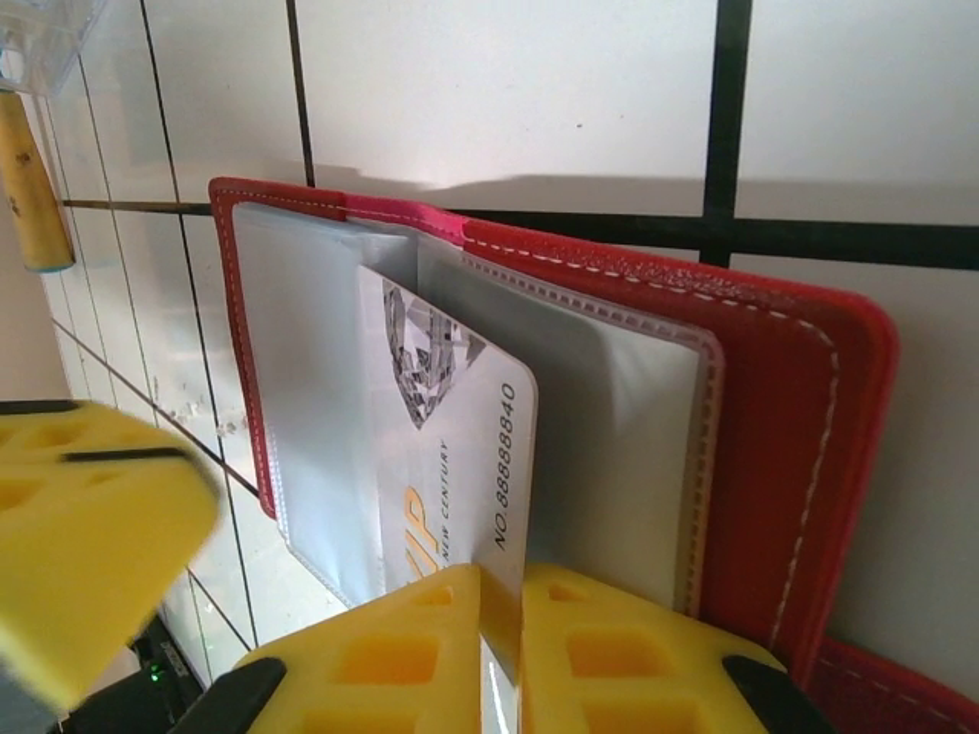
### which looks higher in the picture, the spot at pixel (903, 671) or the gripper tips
The gripper tips.

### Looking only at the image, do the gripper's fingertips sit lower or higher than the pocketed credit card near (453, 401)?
Lower.

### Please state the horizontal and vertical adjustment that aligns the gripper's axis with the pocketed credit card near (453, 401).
0.7 centimetres left / 3.1 centimetres up.

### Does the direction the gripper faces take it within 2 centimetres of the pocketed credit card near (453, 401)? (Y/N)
N.

